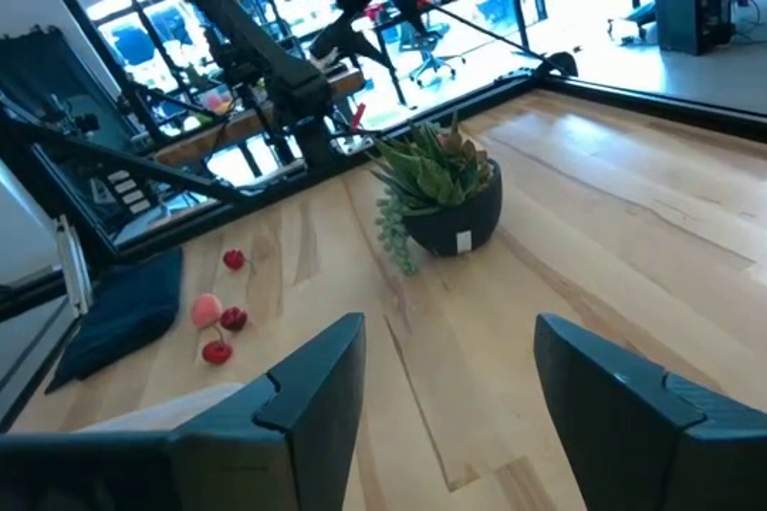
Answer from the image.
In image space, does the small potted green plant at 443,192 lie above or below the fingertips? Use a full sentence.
In the photo, the small potted green plant at 443,192 is above the fingertips.
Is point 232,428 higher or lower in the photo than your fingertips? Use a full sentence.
In the photo, point 232,428 appears lower than the fingertips.
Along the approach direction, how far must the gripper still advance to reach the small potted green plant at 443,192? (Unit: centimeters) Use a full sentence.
Along the tool axis, the small potted green plant at 443,192 sits beyond the tool tip by 26.1 centimeters.
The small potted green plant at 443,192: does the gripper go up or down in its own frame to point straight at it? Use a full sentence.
In the gripper's frame, the vertical direction toward the small potted green plant at 443,192 is down.
